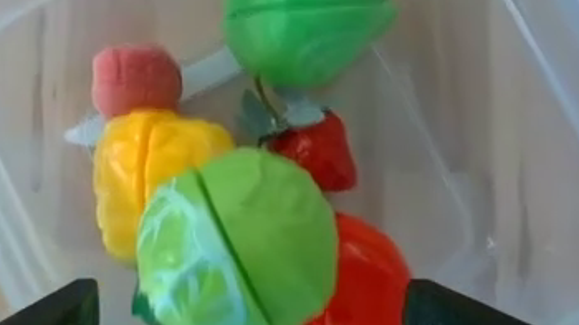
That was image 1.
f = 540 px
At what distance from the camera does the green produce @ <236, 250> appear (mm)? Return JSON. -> {"estimate_mm": 117}
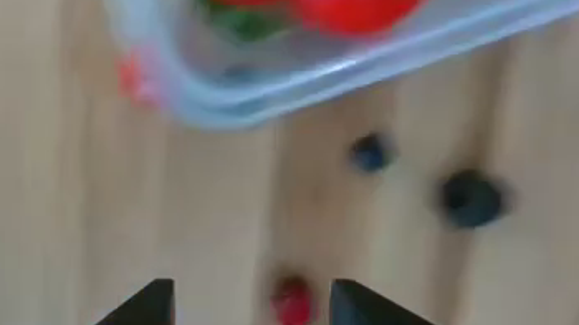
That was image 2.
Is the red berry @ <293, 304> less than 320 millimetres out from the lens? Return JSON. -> {"estimate": true}
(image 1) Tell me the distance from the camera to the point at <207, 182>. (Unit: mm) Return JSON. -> {"estimate_mm": 123}
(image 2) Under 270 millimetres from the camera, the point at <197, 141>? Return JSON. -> {"estimate": true}
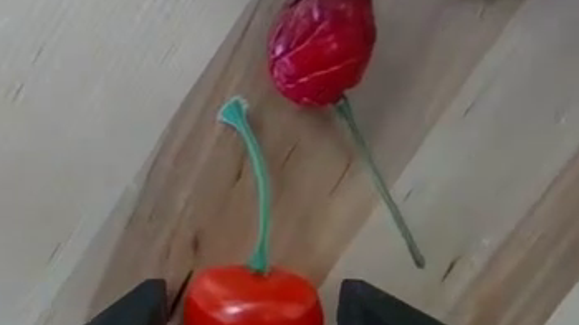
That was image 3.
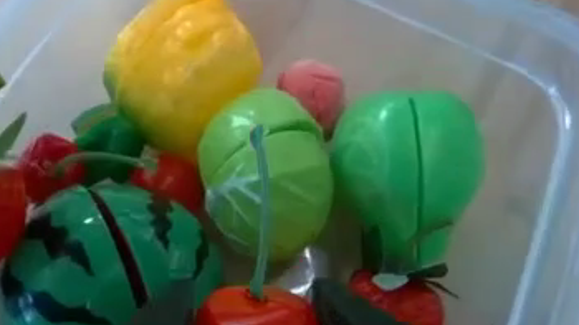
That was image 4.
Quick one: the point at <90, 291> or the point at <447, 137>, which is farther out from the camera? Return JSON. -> {"estimate": "point at <447, 137>"}
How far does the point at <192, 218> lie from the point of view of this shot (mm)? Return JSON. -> {"estimate_mm": 141}
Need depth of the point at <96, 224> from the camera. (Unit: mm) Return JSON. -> {"estimate_mm": 124}
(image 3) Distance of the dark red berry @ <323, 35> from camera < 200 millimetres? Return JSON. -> {"estimate": true}
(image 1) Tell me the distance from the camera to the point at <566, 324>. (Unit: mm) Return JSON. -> {"estimate_mm": 212}
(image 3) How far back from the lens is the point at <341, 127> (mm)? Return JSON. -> {"estimate_mm": 109}
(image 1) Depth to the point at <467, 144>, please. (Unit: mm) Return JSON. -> {"estimate_mm": 218}
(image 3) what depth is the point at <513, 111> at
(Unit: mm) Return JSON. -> {"estimate_mm": 114}
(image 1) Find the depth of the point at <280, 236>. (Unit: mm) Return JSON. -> {"estimate_mm": 121}
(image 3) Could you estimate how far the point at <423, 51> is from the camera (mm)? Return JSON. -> {"estimate_mm": 111}
